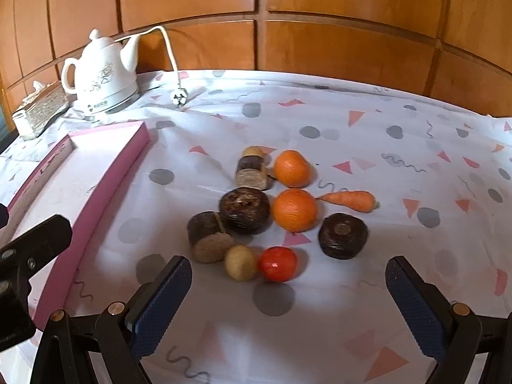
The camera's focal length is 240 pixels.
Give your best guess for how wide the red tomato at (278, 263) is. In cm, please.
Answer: I'd put it at 2.9 centimetres.
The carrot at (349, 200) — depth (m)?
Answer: The depth is 0.232 metres.
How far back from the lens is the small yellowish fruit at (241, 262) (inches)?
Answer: It's roughly 6.4 inches from the lens.
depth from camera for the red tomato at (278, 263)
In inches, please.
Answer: Close to 6.4 inches.
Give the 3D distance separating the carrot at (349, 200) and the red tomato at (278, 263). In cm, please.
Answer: Just about 10.3 centimetres.
